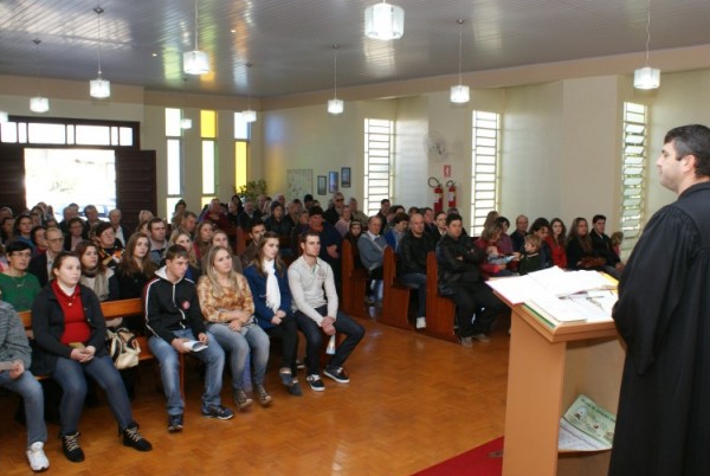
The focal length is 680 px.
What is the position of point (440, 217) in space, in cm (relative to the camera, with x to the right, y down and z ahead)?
(106, -25, 837)

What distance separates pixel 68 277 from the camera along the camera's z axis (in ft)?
14.8

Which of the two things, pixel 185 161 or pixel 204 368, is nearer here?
pixel 204 368

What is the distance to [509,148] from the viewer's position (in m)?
12.8

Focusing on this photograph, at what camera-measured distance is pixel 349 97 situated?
1416 cm

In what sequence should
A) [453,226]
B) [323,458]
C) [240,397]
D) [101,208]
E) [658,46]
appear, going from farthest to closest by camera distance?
[101,208] → [658,46] → [453,226] → [240,397] → [323,458]

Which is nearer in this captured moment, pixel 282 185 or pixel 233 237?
pixel 233 237

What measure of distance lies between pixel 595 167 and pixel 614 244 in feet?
4.26

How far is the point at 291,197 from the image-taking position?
1625 centimetres

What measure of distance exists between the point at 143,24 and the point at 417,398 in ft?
19.0

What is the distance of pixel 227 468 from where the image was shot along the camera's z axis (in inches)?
164

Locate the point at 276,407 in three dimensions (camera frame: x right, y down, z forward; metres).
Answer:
(-0.60, 1.30, 5.24)

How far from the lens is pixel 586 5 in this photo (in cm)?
706

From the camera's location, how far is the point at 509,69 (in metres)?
11.2

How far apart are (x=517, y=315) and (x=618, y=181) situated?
8085 millimetres

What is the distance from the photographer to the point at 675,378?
2.25m

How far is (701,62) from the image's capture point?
29.5 ft

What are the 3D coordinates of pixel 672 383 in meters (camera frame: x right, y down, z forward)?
(1.06, 0.49, 2.25)

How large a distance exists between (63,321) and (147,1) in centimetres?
415

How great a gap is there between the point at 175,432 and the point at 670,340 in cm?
351

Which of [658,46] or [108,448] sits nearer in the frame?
[108,448]

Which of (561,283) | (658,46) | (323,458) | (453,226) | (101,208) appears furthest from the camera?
(101,208)

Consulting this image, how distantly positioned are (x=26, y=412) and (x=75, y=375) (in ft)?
1.12
